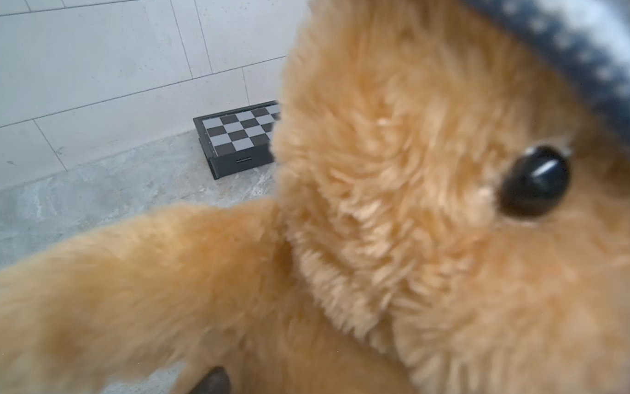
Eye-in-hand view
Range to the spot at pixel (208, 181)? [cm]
48.7 cm

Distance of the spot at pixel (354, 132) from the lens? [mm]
63 mm

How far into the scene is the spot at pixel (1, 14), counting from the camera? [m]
0.426 m

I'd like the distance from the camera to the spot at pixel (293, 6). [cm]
62.8 cm

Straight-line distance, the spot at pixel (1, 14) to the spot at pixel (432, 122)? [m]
0.590 m

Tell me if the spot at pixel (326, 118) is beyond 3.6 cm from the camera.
yes

